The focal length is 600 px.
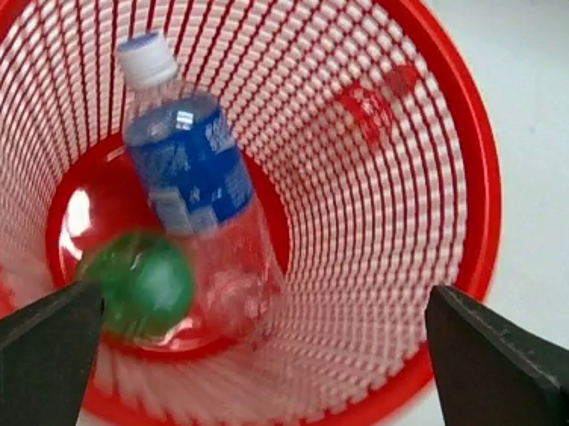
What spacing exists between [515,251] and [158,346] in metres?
0.351

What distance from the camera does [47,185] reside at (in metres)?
0.398

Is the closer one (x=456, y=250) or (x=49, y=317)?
(x=49, y=317)

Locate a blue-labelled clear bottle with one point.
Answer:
(188, 165)

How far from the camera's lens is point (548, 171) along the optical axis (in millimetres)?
608

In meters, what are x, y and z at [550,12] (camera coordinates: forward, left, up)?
(0.662, -0.295, 0.222)

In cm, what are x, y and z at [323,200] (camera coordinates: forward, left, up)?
(44.6, -2.9, 0.9)

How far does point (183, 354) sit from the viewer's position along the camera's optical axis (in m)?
0.425

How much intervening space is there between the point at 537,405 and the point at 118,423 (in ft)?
0.558

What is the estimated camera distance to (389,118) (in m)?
0.388

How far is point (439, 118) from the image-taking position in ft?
1.170

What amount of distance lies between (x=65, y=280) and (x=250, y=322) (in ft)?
0.438

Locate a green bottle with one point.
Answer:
(139, 286)

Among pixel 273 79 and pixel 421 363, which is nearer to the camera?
pixel 421 363

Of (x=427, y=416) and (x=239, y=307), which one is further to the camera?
(x=427, y=416)

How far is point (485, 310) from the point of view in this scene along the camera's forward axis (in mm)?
124

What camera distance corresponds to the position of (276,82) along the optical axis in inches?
16.98

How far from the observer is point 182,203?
35.8cm

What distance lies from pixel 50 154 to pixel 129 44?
0.321 feet
